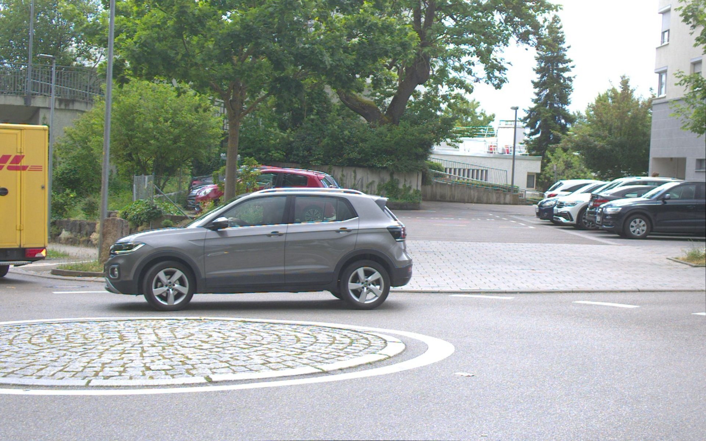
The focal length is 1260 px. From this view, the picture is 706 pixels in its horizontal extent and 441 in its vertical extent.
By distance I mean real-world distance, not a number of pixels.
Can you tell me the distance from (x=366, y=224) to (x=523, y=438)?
8.74 meters

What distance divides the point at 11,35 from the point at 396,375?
49710mm

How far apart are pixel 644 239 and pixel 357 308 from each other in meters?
17.3

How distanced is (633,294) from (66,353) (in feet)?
33.3

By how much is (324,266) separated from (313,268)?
0.48 ft

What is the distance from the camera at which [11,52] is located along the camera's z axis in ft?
182

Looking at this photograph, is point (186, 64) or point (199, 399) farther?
point (186, 64)

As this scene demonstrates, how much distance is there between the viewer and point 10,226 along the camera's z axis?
20975mm

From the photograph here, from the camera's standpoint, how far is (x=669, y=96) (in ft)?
201

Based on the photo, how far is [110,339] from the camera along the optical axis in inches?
473

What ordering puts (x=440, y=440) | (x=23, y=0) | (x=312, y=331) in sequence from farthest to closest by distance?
(x=23, y=0), (x=312, y=331), (x=440, y=440)

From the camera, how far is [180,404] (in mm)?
8978

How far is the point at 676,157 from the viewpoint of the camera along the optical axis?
57816 mm

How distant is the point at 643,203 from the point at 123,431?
2671 centimetres

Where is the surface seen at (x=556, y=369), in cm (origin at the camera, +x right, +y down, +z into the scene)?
(177, 132, 1086)

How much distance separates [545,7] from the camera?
2065 inches

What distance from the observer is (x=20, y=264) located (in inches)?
818

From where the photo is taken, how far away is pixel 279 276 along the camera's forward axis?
16.3m

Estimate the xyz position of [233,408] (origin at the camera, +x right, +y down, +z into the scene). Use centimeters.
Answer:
(-82, 134, 884)

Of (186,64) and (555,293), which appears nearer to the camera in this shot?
(555,293)

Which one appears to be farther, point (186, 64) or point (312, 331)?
point (186, 64)

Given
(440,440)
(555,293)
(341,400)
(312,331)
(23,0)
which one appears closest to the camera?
(440,440)

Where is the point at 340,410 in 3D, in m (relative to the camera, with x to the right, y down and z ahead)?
(-0.07, 1.34, 8.74)
